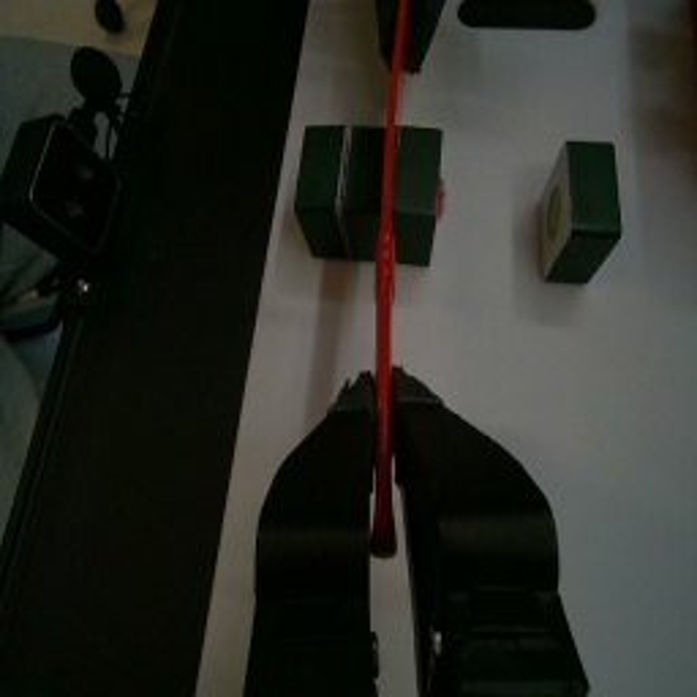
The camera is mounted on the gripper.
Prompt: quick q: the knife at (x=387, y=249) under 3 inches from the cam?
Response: No

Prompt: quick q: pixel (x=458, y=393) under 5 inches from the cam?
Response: No

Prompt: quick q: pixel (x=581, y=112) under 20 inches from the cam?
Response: Yes

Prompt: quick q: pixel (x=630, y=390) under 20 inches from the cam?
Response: Yes

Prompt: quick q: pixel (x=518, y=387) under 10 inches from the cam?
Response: Yes

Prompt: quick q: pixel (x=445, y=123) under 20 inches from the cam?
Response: Yes

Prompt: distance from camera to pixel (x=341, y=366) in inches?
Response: 8.5 inches.

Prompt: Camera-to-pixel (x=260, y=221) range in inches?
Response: Approximately 9.6 inches.

